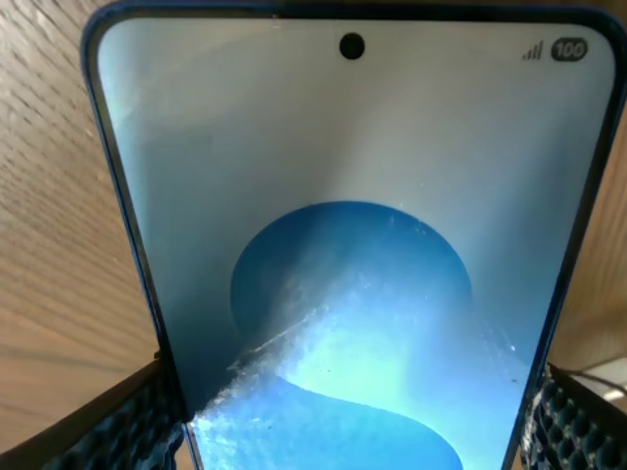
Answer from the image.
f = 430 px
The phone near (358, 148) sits 0.056 m from the gripper's fingertips.
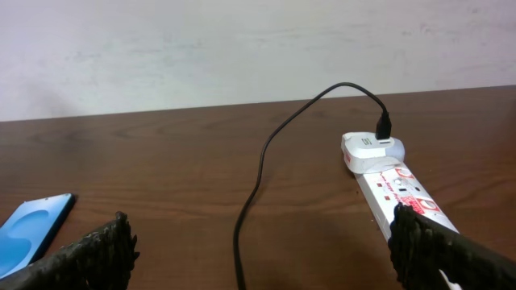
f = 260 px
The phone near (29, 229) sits 0.374 m from the gripper's fingertips.
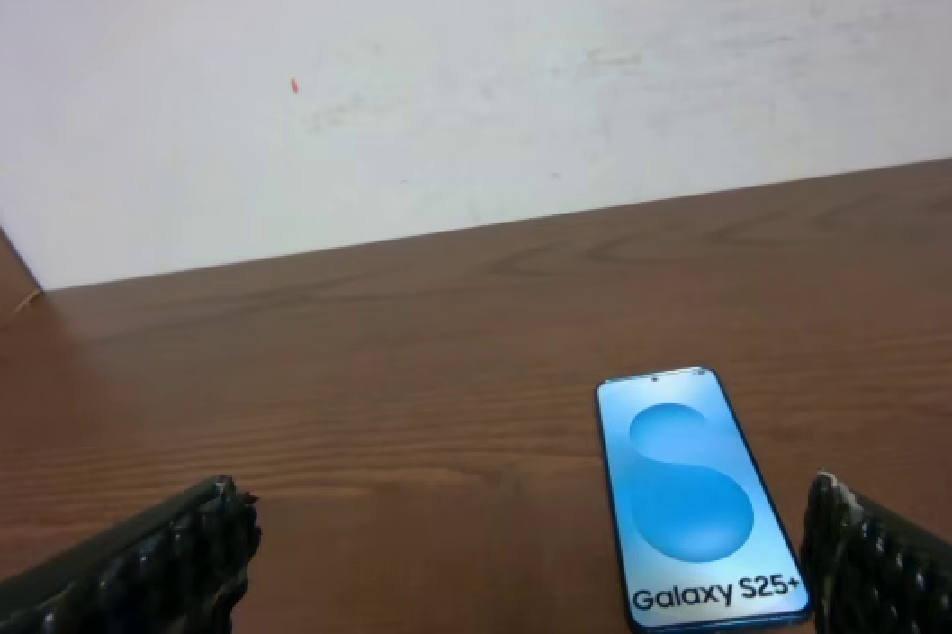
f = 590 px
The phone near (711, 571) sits 0.185 m from the gripper's fingertips.
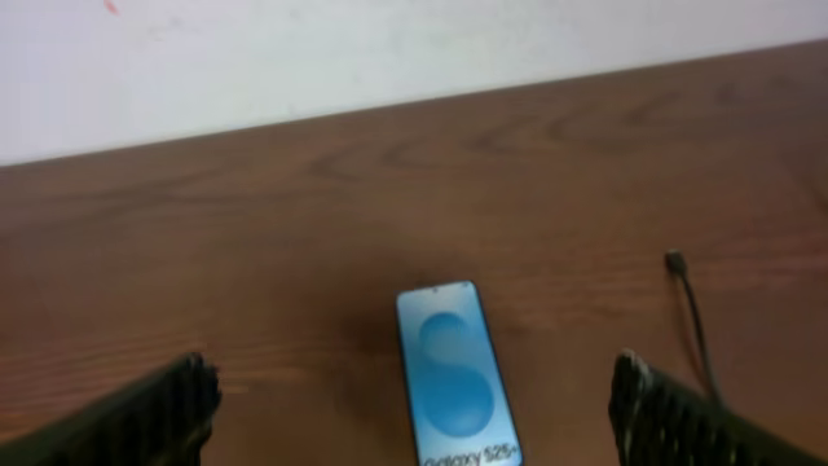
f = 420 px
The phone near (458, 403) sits 0.246 m from the gripper's fingertips.
